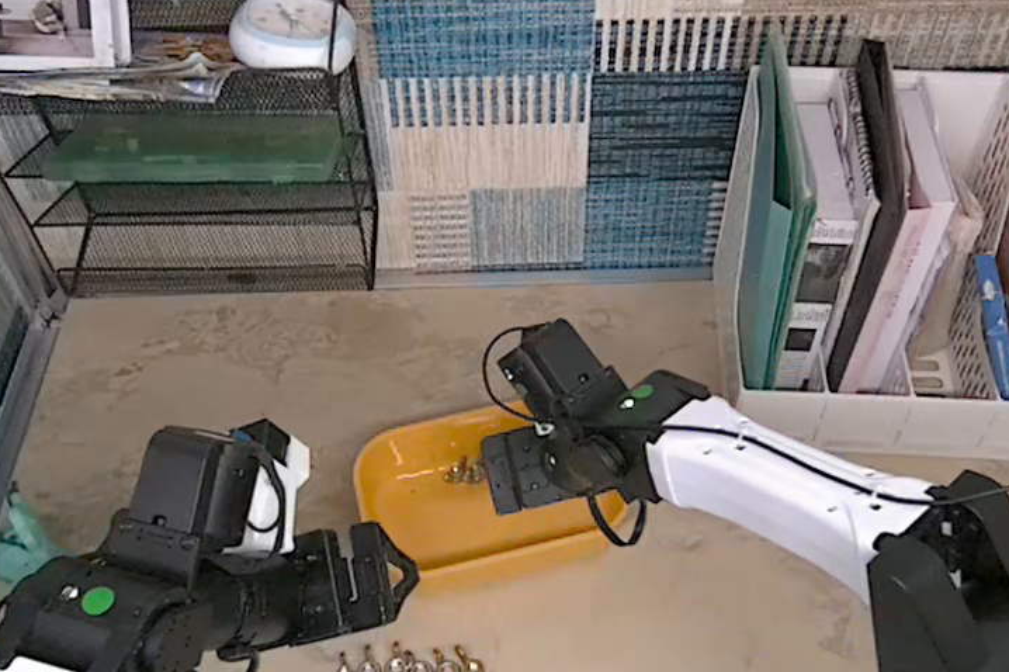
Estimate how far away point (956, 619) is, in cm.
53.7
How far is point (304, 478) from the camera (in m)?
0.72
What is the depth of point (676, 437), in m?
0.68
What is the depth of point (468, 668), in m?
0.93
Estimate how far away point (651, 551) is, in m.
1.00
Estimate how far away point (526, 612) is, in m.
0.96
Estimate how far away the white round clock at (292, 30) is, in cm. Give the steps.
Endpoints: (229, 30), (356, 30)
Actual size ≈ 10.4 cm
Size in the image = 356 - 229 = 127 px
Focal length ≈ 1070 px
Depth = focal length * actual size / size in the image = 1070 * 10.4 / 127 = 87.6 cm
